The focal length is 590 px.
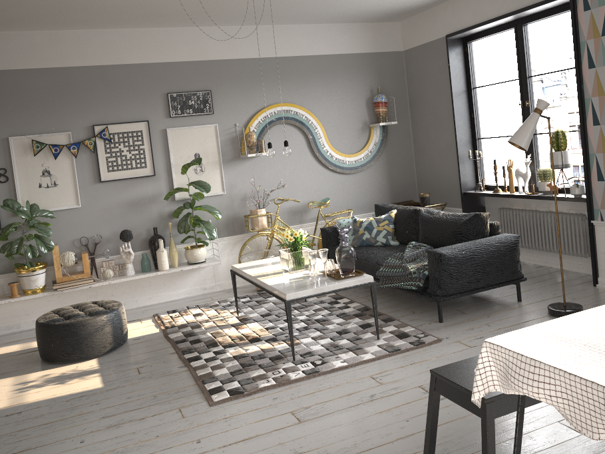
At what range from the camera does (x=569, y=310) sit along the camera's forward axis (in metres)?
4.59

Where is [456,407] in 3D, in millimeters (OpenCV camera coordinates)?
(858, 1003, 3372)

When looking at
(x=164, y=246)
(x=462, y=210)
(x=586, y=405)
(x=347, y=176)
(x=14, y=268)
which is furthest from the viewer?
(x=347, y=176)

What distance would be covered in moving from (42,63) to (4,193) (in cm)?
137

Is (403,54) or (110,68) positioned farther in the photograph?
(403,54)

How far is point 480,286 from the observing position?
4887 mm

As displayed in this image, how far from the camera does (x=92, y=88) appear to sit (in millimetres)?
6121

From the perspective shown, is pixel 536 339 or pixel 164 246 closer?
pixel 536 339

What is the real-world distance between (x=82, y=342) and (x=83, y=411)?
1.03 meters

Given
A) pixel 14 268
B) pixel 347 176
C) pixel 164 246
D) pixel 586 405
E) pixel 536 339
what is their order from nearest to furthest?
pixel 586 405
pixel 536 339
pixel 14 268
pixel 164 246
pixel 347 176

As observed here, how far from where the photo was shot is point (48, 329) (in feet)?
15.9

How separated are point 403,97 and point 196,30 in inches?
110

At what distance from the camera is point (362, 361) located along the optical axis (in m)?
4.17

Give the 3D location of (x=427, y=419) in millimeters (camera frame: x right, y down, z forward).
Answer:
(579, 886, 2799)

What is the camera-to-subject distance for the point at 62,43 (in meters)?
5.97

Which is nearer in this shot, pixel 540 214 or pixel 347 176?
pixel 540 214

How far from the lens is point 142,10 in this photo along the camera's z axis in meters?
5.53

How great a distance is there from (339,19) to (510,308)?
12.9ft

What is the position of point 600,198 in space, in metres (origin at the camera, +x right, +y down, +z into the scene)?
(2.61, -0.25, 5.15)

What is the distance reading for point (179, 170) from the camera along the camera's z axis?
653 centimetres

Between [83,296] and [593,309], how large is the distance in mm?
5262

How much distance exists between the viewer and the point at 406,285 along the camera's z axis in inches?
197

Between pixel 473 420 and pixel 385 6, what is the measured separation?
4781 mm
